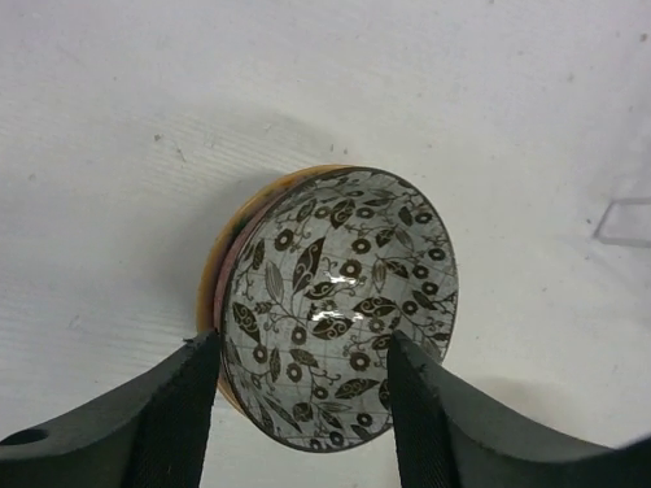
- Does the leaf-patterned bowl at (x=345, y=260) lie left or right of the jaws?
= right
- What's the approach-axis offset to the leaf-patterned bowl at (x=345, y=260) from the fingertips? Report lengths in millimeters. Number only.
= 96
